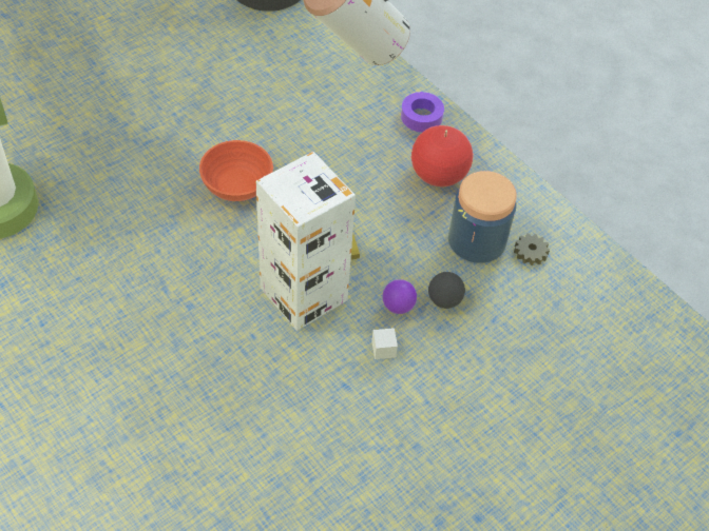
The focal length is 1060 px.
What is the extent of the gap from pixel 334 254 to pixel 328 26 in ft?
0.81

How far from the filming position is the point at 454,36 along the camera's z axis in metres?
2.52

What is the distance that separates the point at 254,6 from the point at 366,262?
1.548 ft

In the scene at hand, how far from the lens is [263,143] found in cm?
137.4

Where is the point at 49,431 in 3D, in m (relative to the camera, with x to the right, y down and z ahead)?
(-0.321, 0.175, 1.117)

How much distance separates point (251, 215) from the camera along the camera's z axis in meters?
1.30

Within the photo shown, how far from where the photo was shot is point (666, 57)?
251.0 cm

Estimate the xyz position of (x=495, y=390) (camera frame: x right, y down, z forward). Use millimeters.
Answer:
(157, 139, 1173)

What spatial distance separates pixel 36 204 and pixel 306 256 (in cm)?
38.4

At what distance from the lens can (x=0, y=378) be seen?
115.2 cm

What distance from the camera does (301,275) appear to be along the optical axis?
112.3 centimetres

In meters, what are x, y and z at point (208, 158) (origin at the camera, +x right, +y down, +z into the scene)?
(-0.182, -0.133, 1.318)

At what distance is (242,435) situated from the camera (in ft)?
3.69

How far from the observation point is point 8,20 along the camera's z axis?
1487 millimetres

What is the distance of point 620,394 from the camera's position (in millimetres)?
1178

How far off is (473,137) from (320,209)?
401mm

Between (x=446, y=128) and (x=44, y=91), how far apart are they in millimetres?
538
